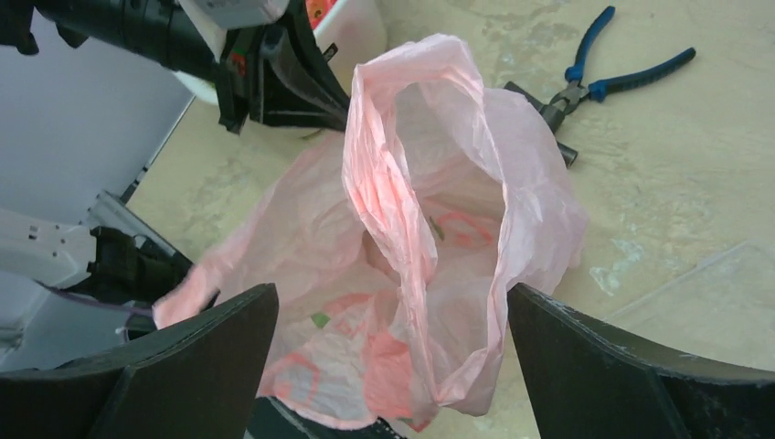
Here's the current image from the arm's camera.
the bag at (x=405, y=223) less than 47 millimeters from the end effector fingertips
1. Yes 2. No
1
